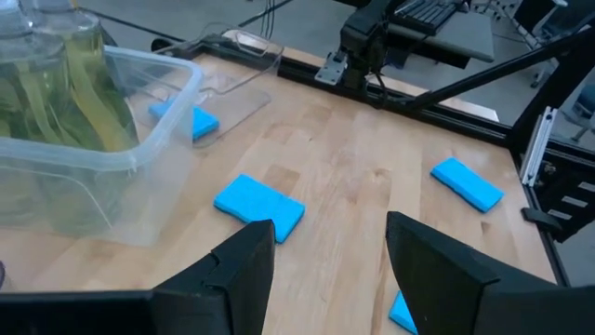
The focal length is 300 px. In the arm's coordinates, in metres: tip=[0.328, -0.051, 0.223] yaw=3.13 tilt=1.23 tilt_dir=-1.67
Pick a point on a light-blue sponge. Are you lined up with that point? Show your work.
Light-blue sponge: at (248, 199)
Spot straight below the gripper: below the picture
Error right in the picture ≈ -0.032 m
Error up in the picture ≈ 0.204 m
Picture right, in the arm's axes = (cos(yaw), sin(yaw)) = (cos(3.13), sin(3.13)) = (-1.000, 0.012)
Picture up, in the arm's axes = (-sin(yaw), cos(yaw)) = (-0.012, -1.000)
Move = error right · picture right + error up · picture up = -0.032 · (-1.000, 0.012) + 0.204 · (-0.012, -1.000) = (0.030, -0.204) m
Target = tip + move = (0.328, -0.051) + (0.030, -0.204) = (0.358, -0.255) m
Distance to move = √(0.030² + (-0.204)²) = 0.206 m
Lined up (within 0.02 m)? 0.206 ≥ 0.02, so no
